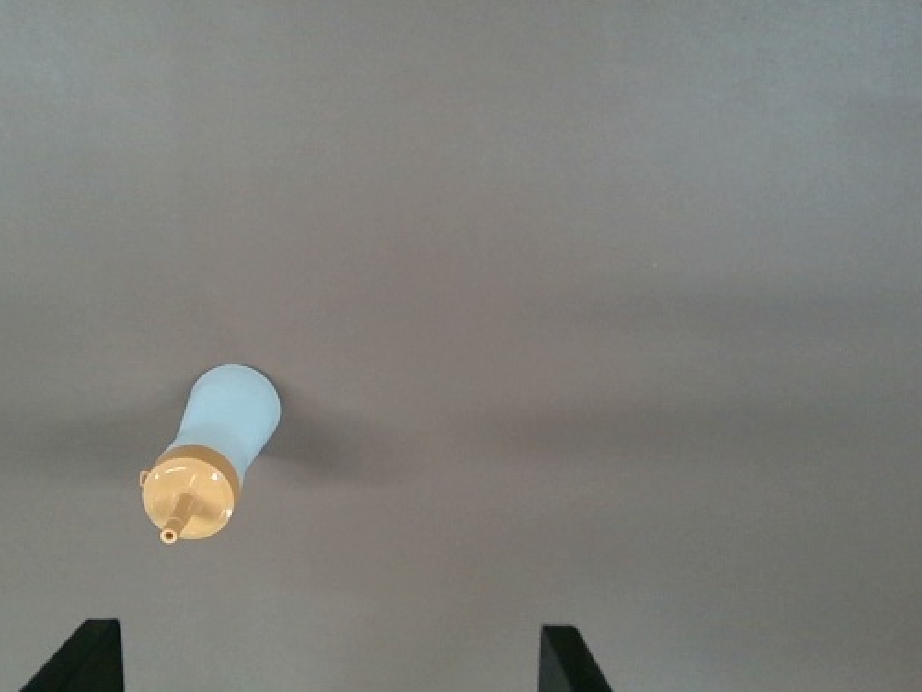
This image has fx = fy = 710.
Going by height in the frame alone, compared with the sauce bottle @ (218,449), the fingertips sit lower.
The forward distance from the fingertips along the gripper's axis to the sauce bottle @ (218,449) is 10.3 inches.
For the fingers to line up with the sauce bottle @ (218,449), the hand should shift 3.4 inches left.
